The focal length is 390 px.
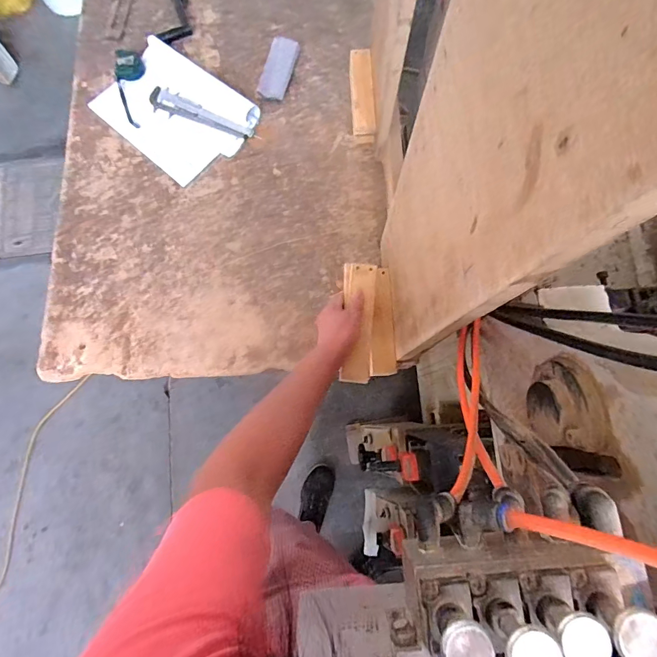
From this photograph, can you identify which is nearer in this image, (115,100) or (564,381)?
(564,381)

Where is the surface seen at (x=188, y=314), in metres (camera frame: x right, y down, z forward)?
(-0.275, -0.027, 0.759)

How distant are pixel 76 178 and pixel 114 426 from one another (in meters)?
0.880

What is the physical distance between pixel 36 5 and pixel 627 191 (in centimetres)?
252.8

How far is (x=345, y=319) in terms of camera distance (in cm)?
53.2

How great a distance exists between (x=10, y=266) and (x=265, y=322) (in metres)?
1.475

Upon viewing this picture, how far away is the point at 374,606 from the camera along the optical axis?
0.212 meters

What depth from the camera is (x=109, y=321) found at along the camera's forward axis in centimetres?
75.5

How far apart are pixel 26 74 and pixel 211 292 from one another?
5.651 feet

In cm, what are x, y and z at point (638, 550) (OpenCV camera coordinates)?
(11.9, 8.5, 14.8)

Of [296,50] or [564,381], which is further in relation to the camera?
[296,50]

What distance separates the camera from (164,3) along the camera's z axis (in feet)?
2.877

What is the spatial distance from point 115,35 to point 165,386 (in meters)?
1.025

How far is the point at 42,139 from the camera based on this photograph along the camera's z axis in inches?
65.42

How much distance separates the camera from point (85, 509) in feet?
4.241

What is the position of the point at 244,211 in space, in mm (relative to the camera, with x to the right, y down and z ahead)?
(-173, -241, 793)

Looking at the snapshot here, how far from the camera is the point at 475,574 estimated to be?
167mm

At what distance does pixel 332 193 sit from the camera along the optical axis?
0.795 m

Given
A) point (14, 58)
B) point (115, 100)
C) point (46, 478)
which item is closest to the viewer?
point (115, 100)

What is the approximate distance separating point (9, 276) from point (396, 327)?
5.581 ft

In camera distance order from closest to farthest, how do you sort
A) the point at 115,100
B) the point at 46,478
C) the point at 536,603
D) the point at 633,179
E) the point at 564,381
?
the point at 633,179, the point at 536,603, the point at 564,381, the point at 115,100, the point at 46,478

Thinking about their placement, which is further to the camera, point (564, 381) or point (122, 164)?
point (122, 164)

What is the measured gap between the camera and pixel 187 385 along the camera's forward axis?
1.385 metres
